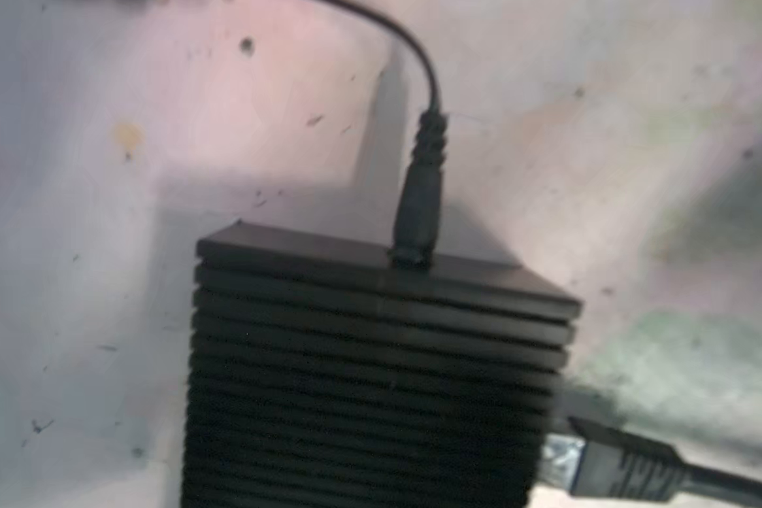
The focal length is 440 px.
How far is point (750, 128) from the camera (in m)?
0.092
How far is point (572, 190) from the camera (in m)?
0.097
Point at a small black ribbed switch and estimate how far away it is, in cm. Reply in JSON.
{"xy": [374, 395], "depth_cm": 7.9}
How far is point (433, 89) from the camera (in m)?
0.094
